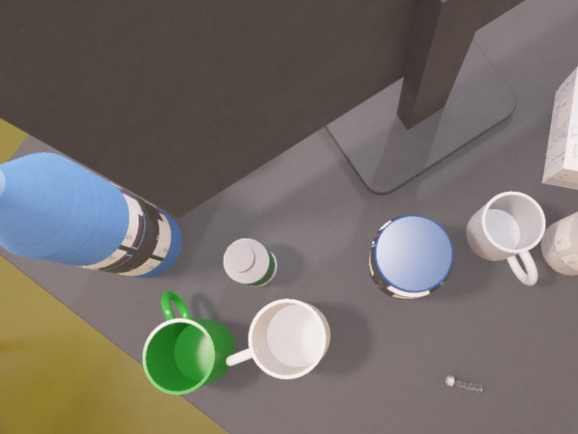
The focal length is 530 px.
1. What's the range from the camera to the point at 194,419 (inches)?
51.3 in
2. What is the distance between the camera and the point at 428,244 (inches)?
20.2 in
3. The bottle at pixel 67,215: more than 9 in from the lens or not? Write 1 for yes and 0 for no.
1
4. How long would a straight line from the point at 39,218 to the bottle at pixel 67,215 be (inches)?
0.8 in
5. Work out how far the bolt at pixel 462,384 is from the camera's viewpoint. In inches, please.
23.0 in
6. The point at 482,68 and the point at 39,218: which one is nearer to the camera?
the point at 39,218
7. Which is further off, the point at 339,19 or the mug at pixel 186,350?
the mug at pixel 186,350
